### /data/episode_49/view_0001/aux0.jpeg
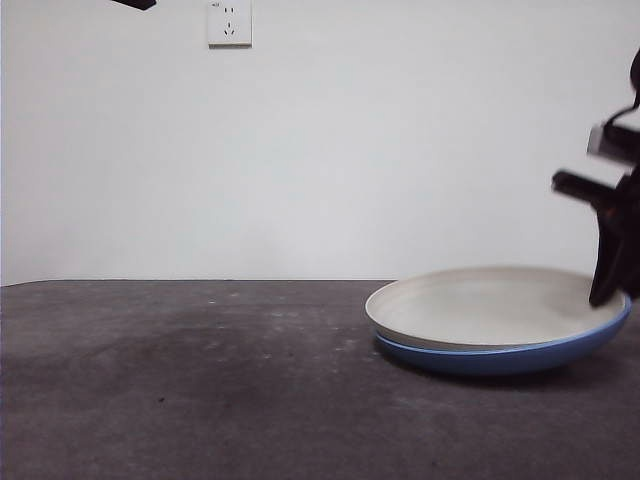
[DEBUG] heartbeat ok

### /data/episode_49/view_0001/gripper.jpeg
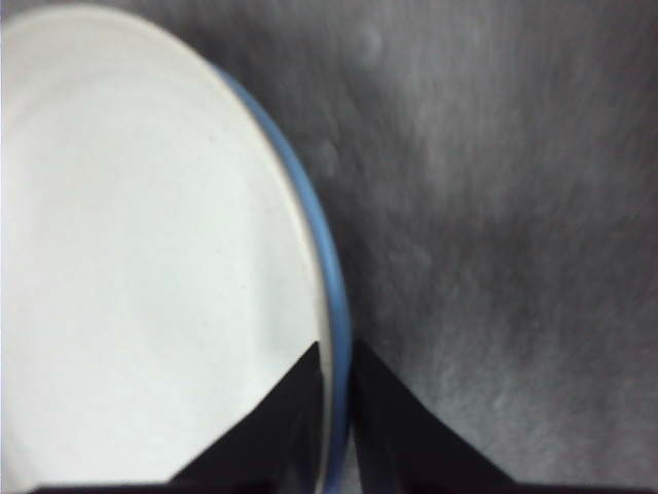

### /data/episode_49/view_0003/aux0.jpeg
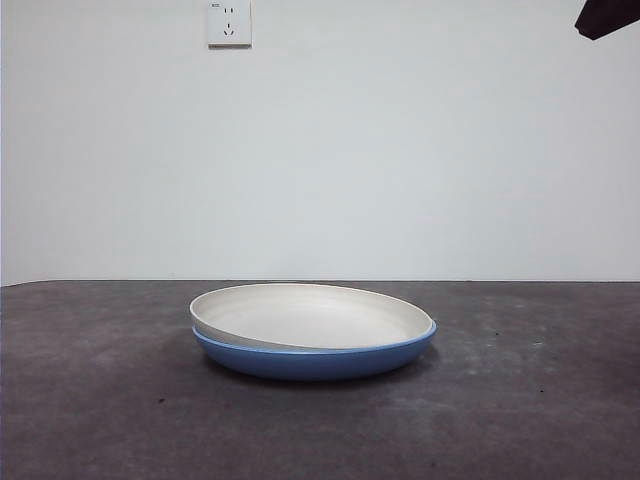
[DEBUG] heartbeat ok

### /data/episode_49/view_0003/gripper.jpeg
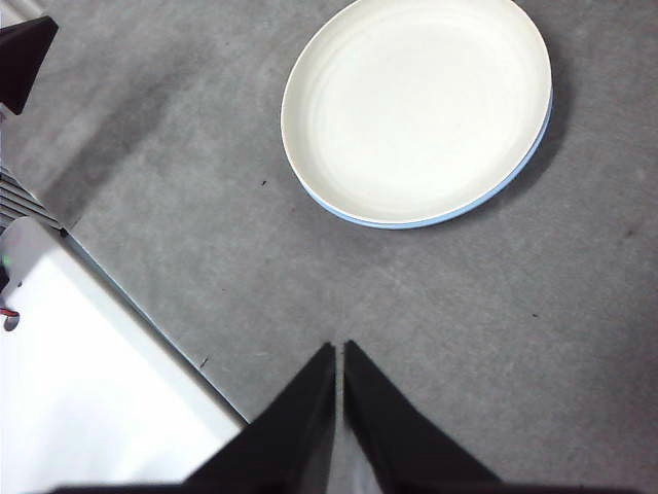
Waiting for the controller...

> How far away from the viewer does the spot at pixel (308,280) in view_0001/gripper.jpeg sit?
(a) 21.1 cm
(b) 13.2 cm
b
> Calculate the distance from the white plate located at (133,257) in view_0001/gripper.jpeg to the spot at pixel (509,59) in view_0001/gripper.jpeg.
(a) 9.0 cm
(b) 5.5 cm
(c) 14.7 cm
c
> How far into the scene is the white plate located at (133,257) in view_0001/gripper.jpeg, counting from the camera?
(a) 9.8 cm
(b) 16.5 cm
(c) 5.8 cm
b
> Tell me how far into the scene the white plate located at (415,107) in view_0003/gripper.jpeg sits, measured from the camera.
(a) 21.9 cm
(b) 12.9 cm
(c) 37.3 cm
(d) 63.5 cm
c
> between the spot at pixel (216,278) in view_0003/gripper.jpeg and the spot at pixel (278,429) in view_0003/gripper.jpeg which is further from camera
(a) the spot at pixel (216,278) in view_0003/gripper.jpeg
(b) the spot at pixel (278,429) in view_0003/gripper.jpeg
a
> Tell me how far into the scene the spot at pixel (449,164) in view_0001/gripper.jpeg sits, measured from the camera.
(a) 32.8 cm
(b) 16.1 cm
b
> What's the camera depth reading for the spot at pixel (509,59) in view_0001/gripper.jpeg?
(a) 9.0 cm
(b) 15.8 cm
b
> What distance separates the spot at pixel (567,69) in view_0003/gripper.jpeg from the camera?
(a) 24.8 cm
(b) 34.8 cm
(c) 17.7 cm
b
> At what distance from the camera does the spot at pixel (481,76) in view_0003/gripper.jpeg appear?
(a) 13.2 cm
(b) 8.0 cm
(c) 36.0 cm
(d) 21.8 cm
c
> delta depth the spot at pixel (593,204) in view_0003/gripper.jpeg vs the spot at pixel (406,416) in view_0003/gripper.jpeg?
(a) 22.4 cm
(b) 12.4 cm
a
